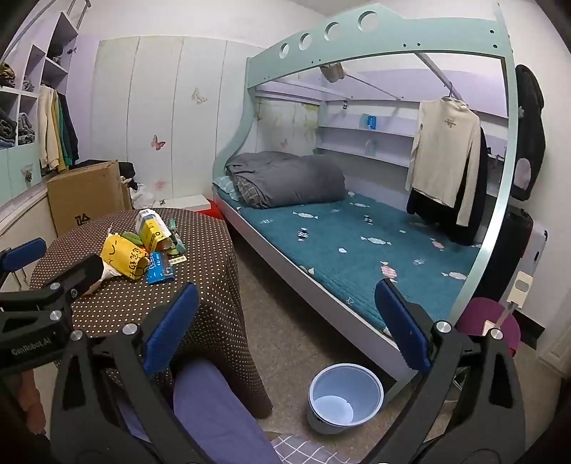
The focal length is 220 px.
* **distance camera to the bin at (345, 396):** 2.1 ft
* **foreground pick, pixel (253, 238) vs pixel (167, 377):** pixel (167, 377)
* **distance between the bin at (345, 396) and pixel (185, 137):** 6.6 ft
* **sensor-to-pixel (365, 208) distance:** 5.4 ft
* **pixel (258, 172) depth estimate:** 5.0 ft
* **distance from camera to pixel (344, 210):** 5.2 ft
* **pixel (365, 208) → pixel (167, 377) length:** 5.4 ft
